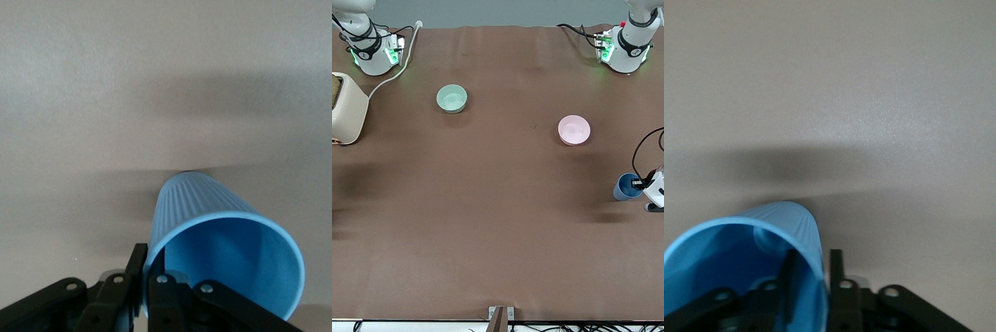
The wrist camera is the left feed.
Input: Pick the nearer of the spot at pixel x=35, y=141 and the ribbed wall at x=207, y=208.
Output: The ribbed wall at x=207, y=208
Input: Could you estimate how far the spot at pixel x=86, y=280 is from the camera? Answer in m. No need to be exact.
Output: Approx. 0.26 m
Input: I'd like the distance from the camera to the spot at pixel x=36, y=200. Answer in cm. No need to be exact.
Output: Approx. 24 cm
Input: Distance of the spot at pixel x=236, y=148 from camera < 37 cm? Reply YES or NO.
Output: YES
